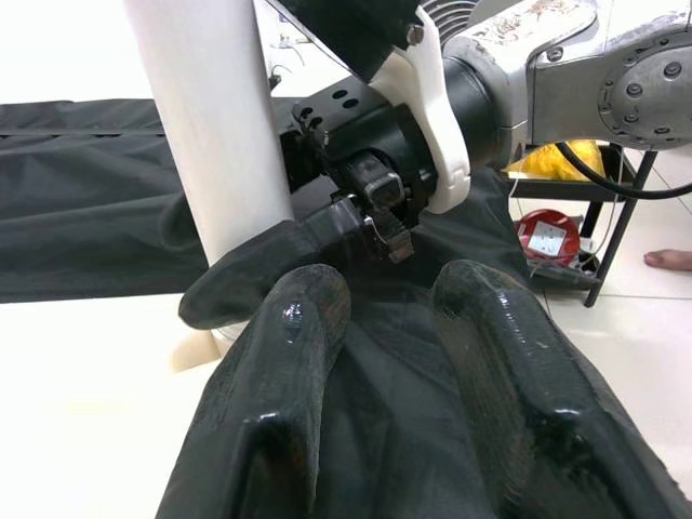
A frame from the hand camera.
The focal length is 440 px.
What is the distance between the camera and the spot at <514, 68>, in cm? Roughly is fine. 17
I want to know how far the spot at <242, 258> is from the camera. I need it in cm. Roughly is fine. 14
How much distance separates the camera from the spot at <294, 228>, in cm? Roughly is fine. 14
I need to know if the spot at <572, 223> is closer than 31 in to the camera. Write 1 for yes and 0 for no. 0
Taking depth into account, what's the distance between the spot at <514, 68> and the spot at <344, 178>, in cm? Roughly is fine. 8
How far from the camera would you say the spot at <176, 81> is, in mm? 126
